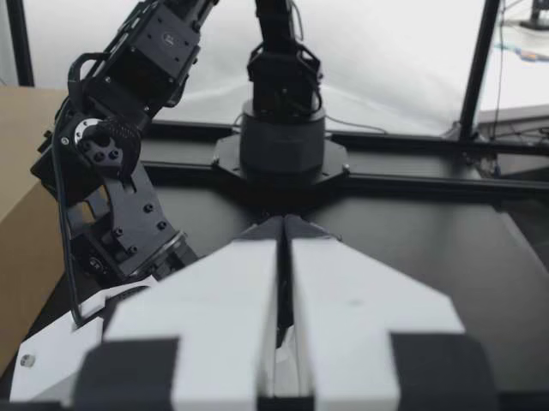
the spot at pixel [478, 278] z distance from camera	24.1 inches
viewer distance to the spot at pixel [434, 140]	36.1 inches
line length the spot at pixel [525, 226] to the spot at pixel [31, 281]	23.1 inches
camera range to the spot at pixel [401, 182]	30.8 inches
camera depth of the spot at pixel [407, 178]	31.0 inches
